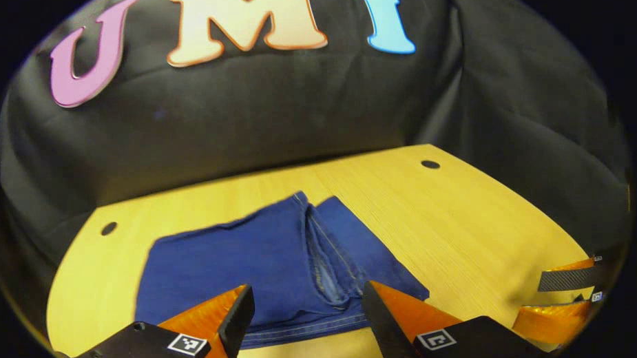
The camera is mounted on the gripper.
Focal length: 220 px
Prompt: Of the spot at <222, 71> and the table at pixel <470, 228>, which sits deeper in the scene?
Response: spot at <222, 71>

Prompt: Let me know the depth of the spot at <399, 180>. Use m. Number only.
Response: 0.435

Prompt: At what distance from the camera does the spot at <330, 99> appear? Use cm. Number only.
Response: 46.9

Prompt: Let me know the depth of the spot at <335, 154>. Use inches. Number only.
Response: 21.2

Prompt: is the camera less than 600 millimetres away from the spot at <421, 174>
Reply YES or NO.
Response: YES

